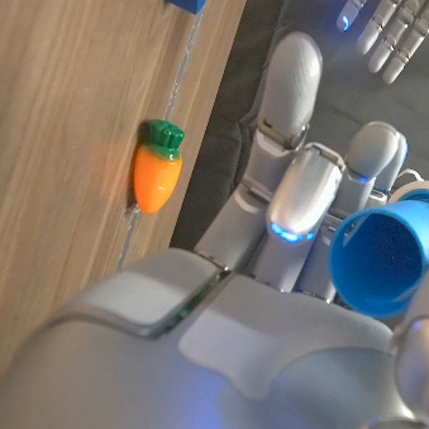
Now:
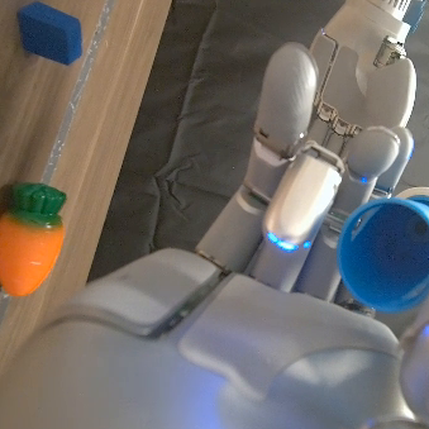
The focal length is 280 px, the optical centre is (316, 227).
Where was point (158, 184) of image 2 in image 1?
[241, 129]
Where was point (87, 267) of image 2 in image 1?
[181, 201]
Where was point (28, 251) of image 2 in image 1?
[157, 177]
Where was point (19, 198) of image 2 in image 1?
[153, 132]
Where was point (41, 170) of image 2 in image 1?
[163, 109]
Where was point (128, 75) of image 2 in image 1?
[225, 21]
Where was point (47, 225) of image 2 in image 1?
[170, 158]
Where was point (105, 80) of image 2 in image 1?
[209, 26]
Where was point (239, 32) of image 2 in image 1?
out of view
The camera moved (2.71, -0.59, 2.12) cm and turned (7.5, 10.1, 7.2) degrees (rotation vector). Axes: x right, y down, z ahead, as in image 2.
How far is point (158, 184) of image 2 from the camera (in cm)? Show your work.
Match in image 1: (241, 129)
Lens distortion: small, but non-square pixels can throw off triangulation
Estimated depth ~ 52.8 cm
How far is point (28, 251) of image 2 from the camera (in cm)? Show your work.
Match in image 1: (157, 177)
Lens distortion: small
Corrected for the turn = (157, 177) rotated by (-7.5, -10.1, -7.2) degrees = (83, 236)
Shift in x = 83 - 28 = 55 px
Pixels from centre = 83 - 316 = -233 px
Depth = (focal length * move right - pixels from centre * move ahead) / shift = (280 * 2.71 - (-233) * 2.12) / 55 = (758.8 - (-493.96)) / 55 = 1252.76 / 55 = 22.8 cm
